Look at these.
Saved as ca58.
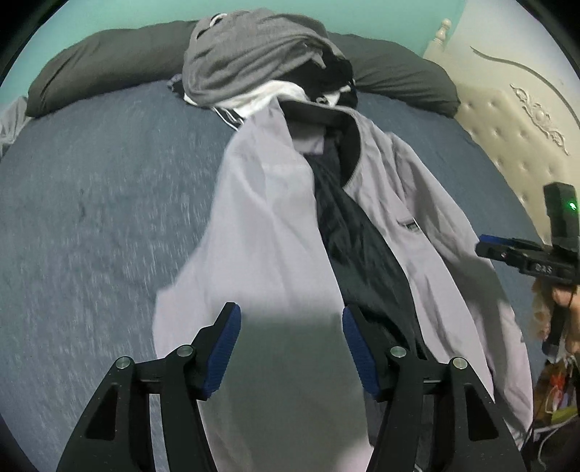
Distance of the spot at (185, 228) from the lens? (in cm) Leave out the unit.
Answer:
25.3
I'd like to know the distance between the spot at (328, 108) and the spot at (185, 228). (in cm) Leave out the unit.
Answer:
29.3
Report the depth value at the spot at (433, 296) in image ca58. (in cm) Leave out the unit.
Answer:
25.4
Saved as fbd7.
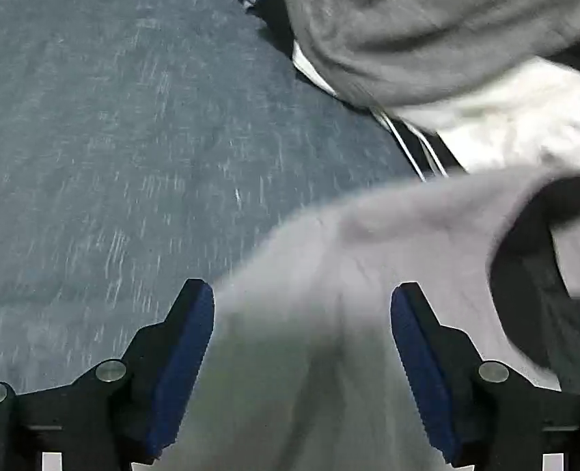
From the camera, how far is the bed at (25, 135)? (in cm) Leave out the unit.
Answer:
28.1
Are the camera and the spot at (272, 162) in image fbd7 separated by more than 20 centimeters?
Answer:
yes
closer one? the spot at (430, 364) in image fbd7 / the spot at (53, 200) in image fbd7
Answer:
spot at (430, 364) in image fbd7
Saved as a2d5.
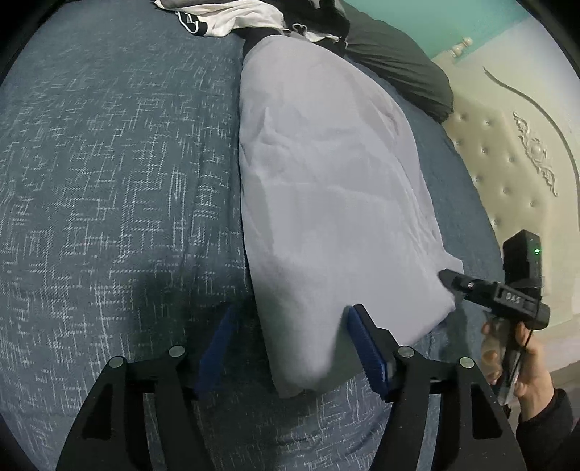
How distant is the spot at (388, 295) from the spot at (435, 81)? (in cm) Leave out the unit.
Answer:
99.4
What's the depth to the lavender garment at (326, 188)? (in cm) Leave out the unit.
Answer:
14.8
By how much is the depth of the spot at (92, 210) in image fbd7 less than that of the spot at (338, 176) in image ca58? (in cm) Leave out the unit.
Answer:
9.1
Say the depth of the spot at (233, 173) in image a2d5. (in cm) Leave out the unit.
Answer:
14.9
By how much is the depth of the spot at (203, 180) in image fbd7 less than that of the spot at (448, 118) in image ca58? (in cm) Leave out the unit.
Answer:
45.8
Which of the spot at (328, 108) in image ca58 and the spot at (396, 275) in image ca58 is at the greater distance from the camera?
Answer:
spot at (328, 108) in image ca58
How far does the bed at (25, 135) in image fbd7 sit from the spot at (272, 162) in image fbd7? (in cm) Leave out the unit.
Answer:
20.1
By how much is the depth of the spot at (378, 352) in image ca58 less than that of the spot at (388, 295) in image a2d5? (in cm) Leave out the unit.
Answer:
7.4
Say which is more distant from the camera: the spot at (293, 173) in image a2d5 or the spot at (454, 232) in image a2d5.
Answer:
spot at (454, 232) in image a2d5
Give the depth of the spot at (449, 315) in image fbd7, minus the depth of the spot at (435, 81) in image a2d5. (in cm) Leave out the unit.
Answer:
-36.9
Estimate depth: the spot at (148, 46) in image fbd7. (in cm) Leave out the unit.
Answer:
33.1
